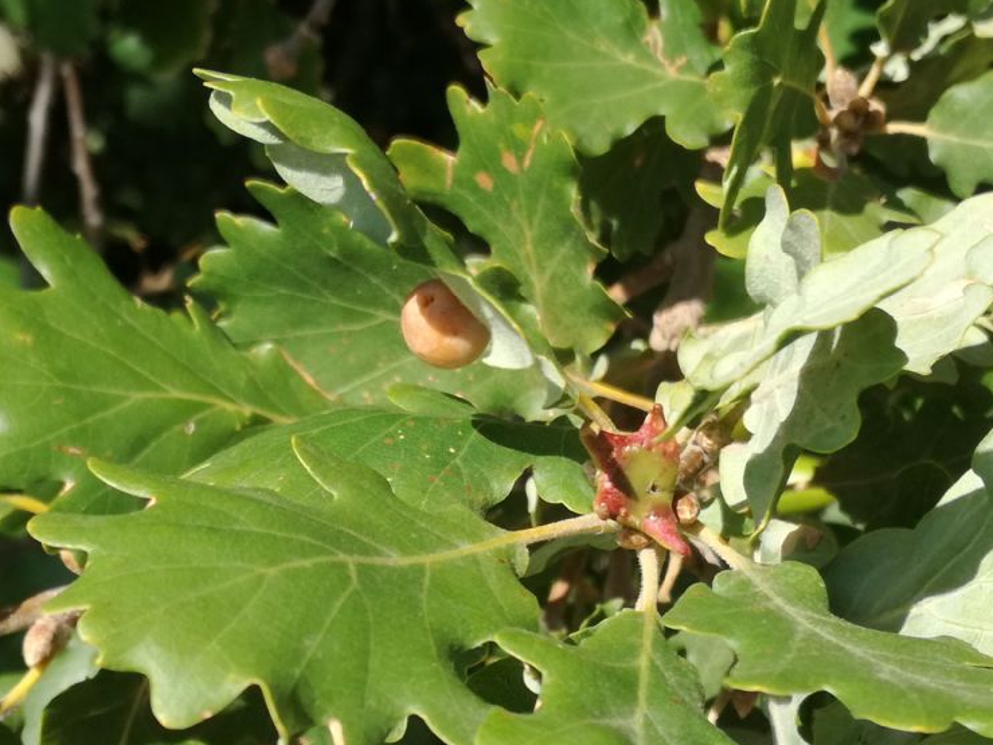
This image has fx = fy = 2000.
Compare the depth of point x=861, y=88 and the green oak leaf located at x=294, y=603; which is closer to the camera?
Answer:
Looks like the green oak leaf located at x=294, y=603.
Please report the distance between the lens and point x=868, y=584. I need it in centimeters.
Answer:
The camera is 24.0 cm from point x=868, y=584.
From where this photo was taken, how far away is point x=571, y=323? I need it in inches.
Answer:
Around 9.9 in.
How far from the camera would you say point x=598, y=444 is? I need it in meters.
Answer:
It's about 0.247 m away.
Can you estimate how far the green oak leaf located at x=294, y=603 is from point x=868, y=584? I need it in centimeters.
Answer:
Approximately 7.2 cm.
